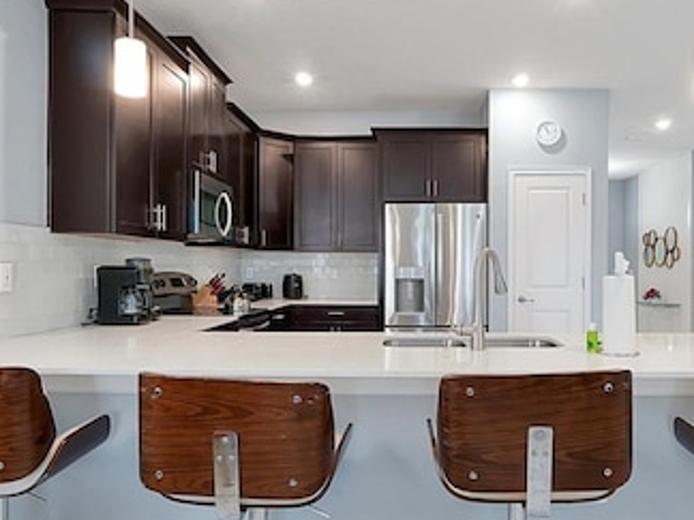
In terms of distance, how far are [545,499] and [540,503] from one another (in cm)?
1

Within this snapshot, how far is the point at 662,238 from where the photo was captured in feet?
27.4

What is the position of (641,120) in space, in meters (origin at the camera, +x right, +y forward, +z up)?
(2.85, 6.02, 1.34)

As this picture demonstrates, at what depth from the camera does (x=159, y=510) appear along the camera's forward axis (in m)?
2.17

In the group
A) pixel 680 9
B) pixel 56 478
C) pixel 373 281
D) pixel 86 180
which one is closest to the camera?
pixel 56 478

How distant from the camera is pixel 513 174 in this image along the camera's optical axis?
196 inches

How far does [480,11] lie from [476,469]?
2.83 metres

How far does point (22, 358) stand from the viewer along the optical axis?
200cm

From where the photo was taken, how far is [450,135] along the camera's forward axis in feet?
17.1

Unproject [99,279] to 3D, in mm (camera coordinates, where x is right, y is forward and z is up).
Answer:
(-1169, 3189, -100)

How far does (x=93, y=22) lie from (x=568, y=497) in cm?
265

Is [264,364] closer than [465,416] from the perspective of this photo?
No

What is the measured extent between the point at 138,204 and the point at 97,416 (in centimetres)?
119

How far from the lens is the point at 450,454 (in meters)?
1.52

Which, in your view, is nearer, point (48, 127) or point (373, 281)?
point (48, 127)

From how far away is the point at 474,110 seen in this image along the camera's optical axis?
18.6ft

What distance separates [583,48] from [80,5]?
292 centimetres

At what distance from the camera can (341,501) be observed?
2.12m

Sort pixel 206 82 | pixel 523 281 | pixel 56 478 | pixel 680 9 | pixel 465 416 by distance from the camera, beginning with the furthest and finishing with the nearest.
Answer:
pixel 523 281
pixel 206 82
pixel 680 9
pixel 56 478
pixel 465 416

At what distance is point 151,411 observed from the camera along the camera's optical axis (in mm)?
1590

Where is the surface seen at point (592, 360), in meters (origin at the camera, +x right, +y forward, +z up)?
(0.73, 1.83, -0.30)

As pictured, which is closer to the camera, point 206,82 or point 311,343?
point 311,343

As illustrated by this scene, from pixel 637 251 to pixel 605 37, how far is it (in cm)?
652
